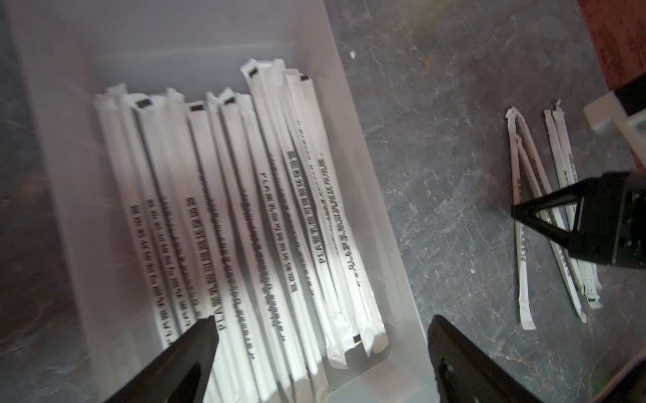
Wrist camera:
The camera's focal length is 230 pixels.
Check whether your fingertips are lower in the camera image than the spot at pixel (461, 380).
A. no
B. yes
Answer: A
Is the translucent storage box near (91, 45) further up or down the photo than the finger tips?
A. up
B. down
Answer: A
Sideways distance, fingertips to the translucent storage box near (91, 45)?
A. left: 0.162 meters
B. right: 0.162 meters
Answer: A
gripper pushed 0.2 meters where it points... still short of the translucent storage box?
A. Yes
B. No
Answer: B
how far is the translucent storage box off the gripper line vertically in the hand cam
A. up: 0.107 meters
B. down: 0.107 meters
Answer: A
